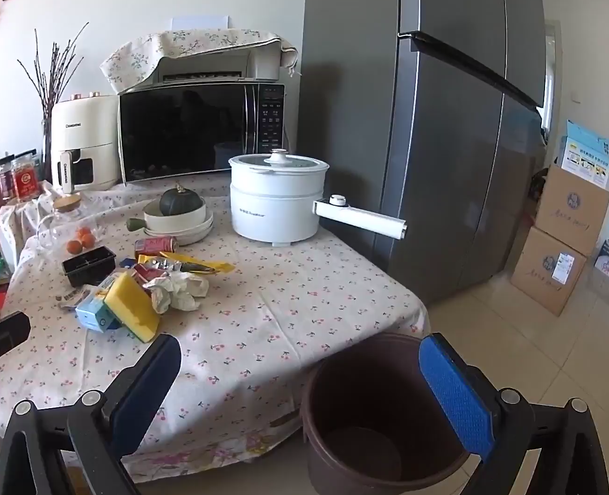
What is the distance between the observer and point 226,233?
0.68 meters

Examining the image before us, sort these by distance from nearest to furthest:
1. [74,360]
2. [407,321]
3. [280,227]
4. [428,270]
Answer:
1. [74,360]
2. [407,321]
3. [280,227]
4. [428,270]

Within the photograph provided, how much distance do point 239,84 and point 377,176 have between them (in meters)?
0.43

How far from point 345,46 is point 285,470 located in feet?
3.54

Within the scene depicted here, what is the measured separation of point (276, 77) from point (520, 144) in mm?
892

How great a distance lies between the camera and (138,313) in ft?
1.10

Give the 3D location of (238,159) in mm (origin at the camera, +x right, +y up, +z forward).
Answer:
(-155, 206, 643)

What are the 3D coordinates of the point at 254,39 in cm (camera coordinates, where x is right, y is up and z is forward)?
(-12.2, 51.5, 56.8)

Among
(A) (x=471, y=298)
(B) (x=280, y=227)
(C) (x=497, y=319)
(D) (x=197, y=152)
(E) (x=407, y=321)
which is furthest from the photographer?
(A) (x=471, y=298)

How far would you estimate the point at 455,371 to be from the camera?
7.7 cm

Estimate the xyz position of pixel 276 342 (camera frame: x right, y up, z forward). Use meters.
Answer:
(-0.037, -0.127, 0.373)

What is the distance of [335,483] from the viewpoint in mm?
285

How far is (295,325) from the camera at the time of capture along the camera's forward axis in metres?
0.41

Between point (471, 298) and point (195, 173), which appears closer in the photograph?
point (195, 173)

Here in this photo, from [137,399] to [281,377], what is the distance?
0.30 meters

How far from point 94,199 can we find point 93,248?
6.60 inches

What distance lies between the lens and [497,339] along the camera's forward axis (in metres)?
0.79

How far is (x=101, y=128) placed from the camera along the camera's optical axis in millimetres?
615

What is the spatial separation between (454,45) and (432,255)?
58.4cm

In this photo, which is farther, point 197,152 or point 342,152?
point 342,152

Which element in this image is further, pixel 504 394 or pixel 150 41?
pixel 150 41

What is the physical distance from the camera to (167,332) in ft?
1.23

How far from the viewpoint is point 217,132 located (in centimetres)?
69.5
